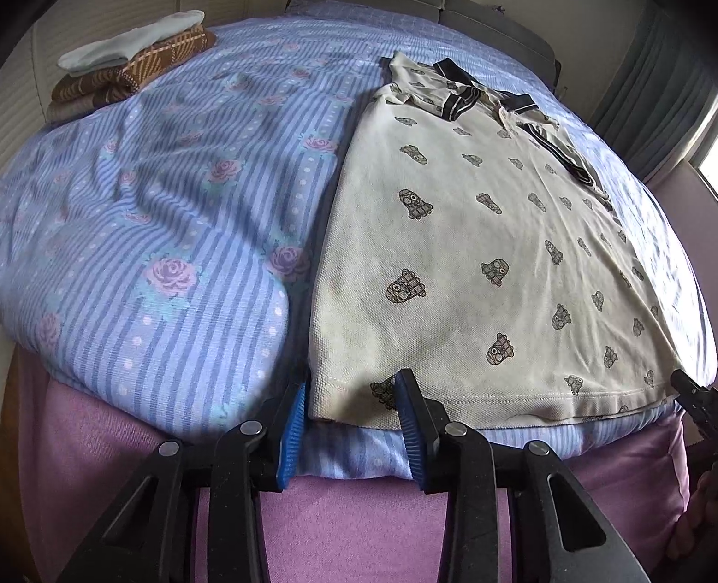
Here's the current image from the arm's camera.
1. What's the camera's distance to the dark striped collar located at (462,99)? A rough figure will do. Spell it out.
two hundred sixty-eight millimetres
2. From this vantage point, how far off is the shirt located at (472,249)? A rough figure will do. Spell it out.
one hundred sixty-two millimetres
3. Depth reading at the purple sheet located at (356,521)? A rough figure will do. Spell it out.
ninety-four millimetres
